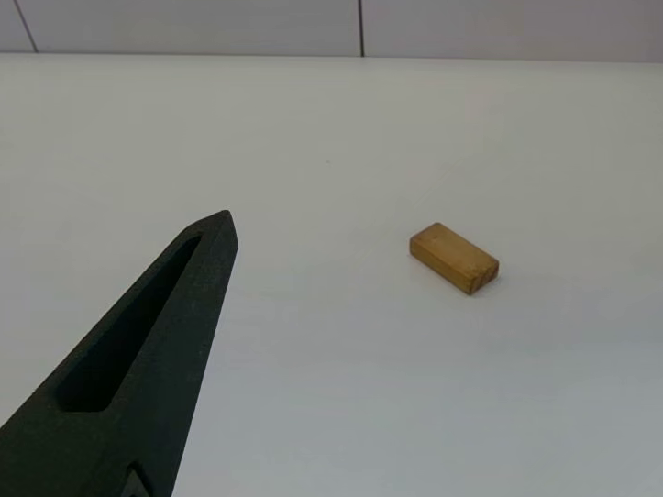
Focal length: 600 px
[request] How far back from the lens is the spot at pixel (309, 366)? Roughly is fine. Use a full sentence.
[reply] The spot at pixel (309, 366) is at a depth of 36 centimeters.
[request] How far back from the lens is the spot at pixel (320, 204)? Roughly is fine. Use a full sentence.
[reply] The spot at pixel (320, 204) is at a depth of 47 centimeters.
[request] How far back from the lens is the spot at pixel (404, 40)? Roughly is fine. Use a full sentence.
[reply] The spot at pixel (404, 40) is at a depth of 66 centimeters.
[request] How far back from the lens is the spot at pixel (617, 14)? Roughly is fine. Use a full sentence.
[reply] The spot at pixel (617, 14) is at a depth of 62 centimeters.
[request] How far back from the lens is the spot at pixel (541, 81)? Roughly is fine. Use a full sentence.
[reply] The spot at pixel (541, 81) is at a depth of 63 centimeters.
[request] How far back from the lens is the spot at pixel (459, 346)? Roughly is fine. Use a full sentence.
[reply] The spot at pixel (459, 346) is at a depth of 36 centimeters.
